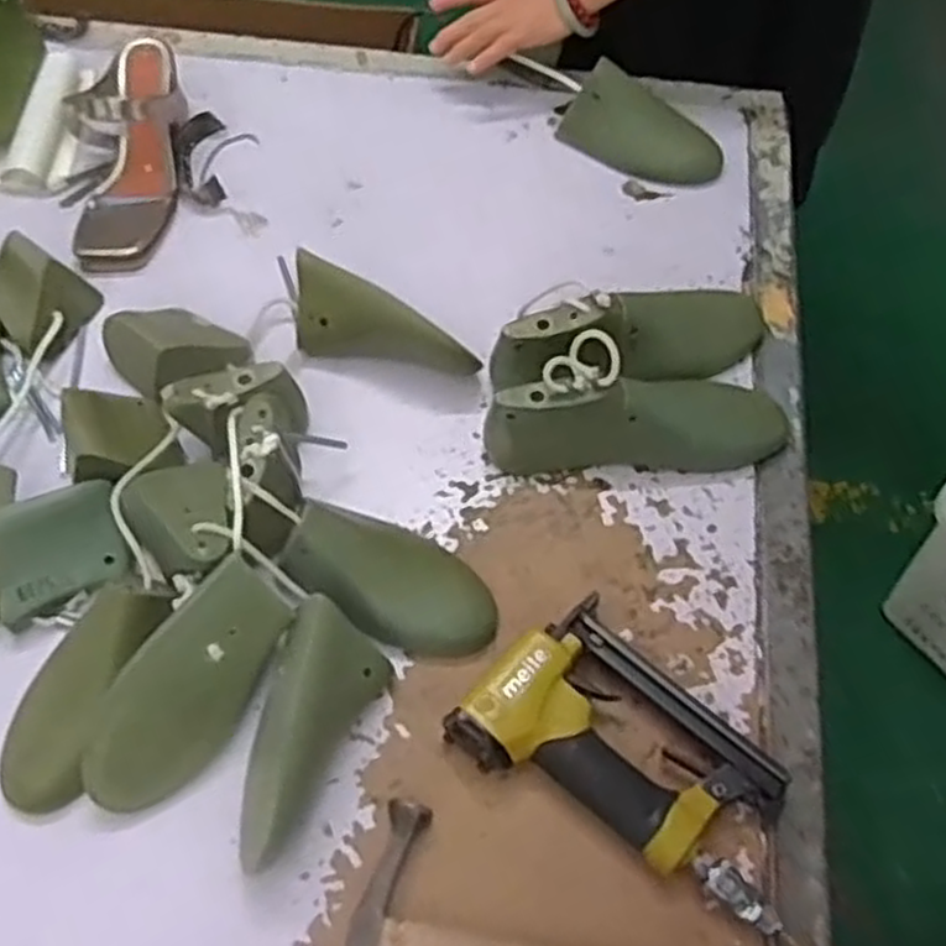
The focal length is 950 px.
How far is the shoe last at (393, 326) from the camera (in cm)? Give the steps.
Endpoints: (292, 267), (482, 365)
Physical size ≈ 18.0 cm
Size in pixels = √((482 - 292)² + (365 - 267)²) = 214 px
Depth = focal length · physical size / size in pixels = 950 · 18.0 / 214 = 79.9 cm
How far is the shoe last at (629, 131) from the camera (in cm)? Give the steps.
Endpoints: (576, 95), (720, 175)
Physical size ≈ 16.4 cm
Size in pixels = √((720 - 576)² + (175 - 95)²) = 165 px
Depth = focal length · physical size / size in pixels = 950 · 16.4 / 165 = 94.4 cm
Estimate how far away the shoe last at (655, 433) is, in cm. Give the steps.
Endpoints: (484, 431), (790, 426)
Physical size ≈ 24.2 cm
Size in pixels = √((790 - 484)² + (431 - 426)²) = 306 px
Depth = focal length · physical size / size in pixels = 950 · 24.2 / 306 = 75.1 cm
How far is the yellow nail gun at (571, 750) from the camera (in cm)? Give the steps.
Endpoints: (494, 665), (696, 851)
Physical size ≈ 18.4 cm
Size in pixels = √((696 - 494)² + (851 - 665)²) = 275 px
Depth = focal length · physical size / size in pixels = 950 · 18.4 / 275 = 63.6 cm
